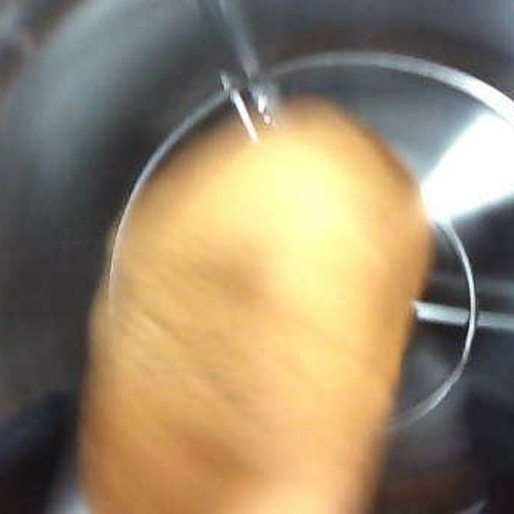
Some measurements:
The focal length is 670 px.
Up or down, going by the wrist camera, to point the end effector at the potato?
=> up
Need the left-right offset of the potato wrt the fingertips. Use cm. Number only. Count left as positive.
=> +0.3
